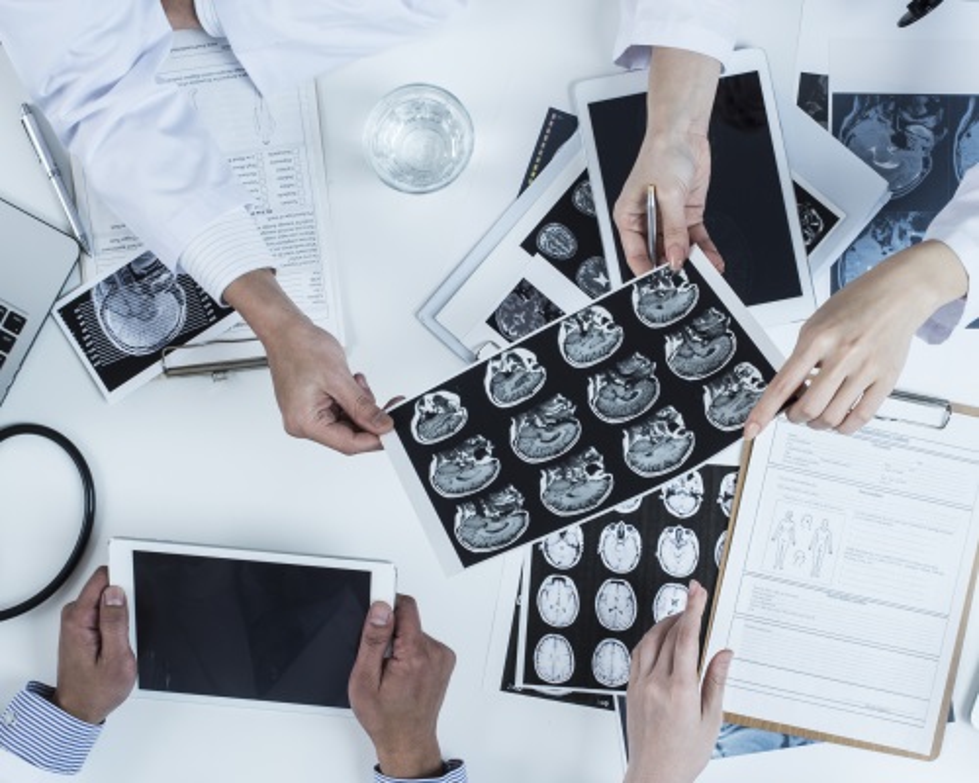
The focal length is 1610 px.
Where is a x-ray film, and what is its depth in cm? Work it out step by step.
Pixel: (580, 415)
Opposite edges: (412, 502), (756, 325)
Apparent size = √((756 − 412)² + (502 − 325)²) = 387 px
True size ≈ 29.5 cm
Distance = focal length × true size / apparent size = 1610 × 29.5 / 387 = 122.7 cm
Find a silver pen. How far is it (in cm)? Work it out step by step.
Pixel: (53, 175)
Opposite edges: (22, 104), (91, 253)
Apparent size = √((91 − 22)² + (253 − 104)²) = 164 px
True size ≈ 13.5 cm
Distance = focal length × true size / apparent size = 1610 × 13.5 / 164 = 132.5 cm
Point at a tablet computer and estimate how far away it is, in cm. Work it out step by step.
Pixel: (245, 623)
Opposite edges: (132, 611), (392, 605)
Apparent size = √((392 − 132)² + (611 − 605)²) = 260 px
True size ≈ 21.4 cm
Distance = focal length × true size / apparent size = 1610 × 21.4 / 260 = 132.5 cm
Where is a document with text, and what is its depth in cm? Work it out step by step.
Pixel: (257, 165)
Opposite edges: (175, 40), (339, 337)
Apparent size = √((339 − 175)² + (337 − 40)²) = 339 px
True size ≈ 28.1 cm
Distance = focal length × true size / apparent size = 1610 × 28.1 / 339 = 133.5 cm
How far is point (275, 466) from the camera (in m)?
1.342
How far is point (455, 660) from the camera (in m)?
1.332
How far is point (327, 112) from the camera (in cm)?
133.9
